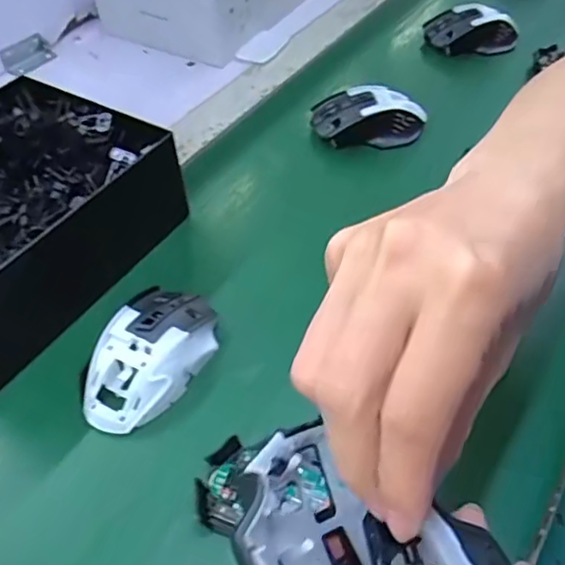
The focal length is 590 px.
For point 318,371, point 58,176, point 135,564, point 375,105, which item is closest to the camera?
point 318,371

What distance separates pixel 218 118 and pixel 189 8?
142 millimetres

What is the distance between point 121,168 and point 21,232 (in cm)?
8.9

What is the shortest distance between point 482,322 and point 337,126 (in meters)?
0.45

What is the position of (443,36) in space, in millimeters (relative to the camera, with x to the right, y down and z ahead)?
(187, -285, 685)

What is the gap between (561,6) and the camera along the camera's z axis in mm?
735

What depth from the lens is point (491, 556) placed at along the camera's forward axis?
193 millimetres

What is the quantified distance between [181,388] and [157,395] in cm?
2.1

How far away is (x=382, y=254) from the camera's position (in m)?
0.17

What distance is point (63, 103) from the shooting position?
1.626ft

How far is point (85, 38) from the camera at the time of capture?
2.455ft

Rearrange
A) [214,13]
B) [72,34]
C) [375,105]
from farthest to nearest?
[72,34]
[214,13]
[375,105]

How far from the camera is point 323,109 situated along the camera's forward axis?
1.959 ft

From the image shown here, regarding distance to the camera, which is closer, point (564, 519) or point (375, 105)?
point (564, 519)

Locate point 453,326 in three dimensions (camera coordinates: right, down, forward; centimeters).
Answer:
(4.4, 1.1, 15.4)

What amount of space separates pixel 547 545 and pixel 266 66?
56.3 cm

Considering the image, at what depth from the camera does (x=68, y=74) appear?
71.4 cm

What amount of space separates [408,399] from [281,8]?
0.85 m

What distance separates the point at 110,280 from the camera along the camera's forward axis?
48.9 cm

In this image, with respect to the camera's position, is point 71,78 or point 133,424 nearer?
point 133,424

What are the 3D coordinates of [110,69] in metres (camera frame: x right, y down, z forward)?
(-0.207, -0.255, 0.710)

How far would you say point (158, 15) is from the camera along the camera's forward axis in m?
0.69

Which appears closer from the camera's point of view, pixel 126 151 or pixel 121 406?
pixel 121 406
